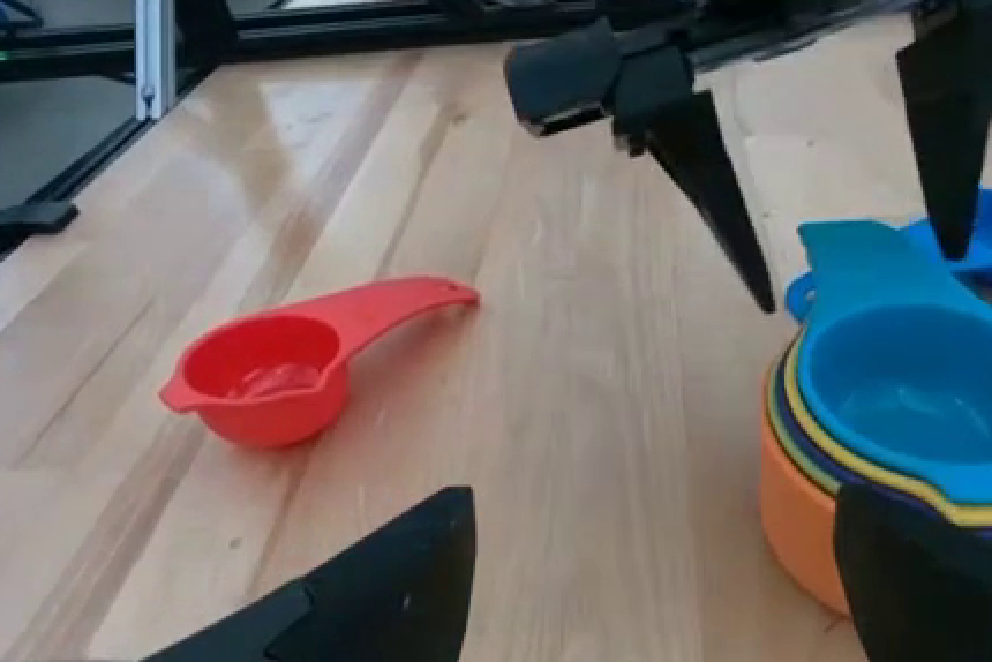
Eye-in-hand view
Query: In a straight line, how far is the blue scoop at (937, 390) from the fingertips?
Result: About 13.6cm
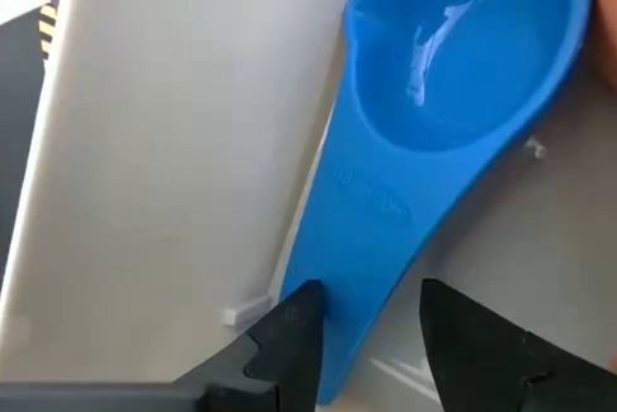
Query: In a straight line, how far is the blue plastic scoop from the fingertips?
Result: About 6.2cm
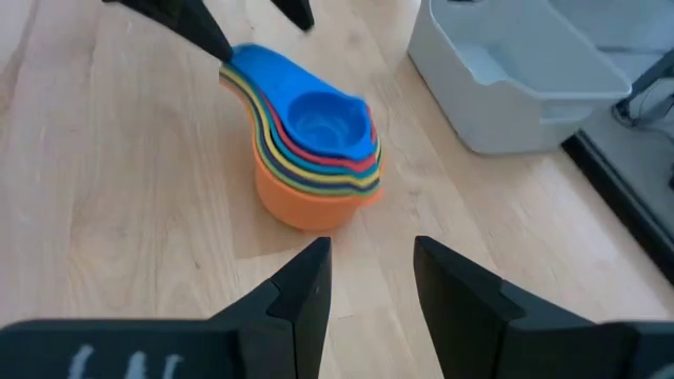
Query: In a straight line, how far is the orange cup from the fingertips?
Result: About 10.7cm
